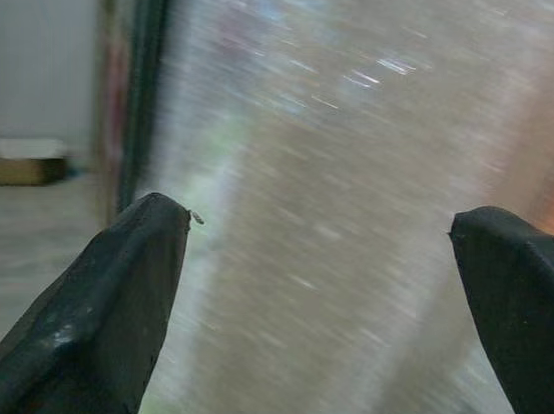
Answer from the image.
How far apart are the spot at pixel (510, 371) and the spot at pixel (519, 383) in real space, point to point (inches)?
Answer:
0.1 inches
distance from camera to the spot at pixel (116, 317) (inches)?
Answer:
2.5 inches
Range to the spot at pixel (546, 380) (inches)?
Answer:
2.7 inches
